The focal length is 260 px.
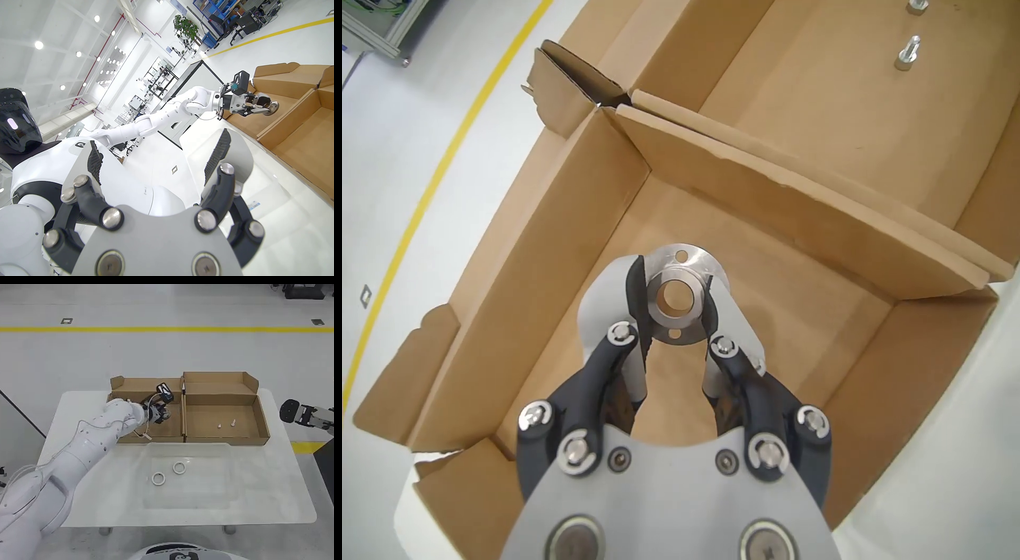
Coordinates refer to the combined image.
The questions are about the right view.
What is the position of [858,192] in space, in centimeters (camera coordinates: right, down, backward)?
(8.4, -4.0, -11.0)

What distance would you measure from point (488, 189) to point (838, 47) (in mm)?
1511

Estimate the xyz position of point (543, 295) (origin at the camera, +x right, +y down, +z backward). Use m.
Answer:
(-0.104, 0.010, -0.202)

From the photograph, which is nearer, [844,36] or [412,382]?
[844,36]

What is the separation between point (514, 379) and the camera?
0.221 m

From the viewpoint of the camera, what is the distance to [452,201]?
1291mm

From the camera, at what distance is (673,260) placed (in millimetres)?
132

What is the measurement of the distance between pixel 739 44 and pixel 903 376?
261mm

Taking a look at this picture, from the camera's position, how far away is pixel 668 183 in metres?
0.207

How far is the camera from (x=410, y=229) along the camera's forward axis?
136.9 centimetres

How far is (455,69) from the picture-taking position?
1408 mm

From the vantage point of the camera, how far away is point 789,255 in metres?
0.175

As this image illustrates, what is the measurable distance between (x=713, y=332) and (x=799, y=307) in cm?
9.8

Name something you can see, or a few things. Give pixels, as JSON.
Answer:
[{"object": "round metal flange", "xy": [677, 298]}]

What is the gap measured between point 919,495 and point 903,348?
0.106 m

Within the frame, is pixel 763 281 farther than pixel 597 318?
Yes

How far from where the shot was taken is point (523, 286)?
187mm

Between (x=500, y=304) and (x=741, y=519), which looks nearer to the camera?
(x=741, y=519)
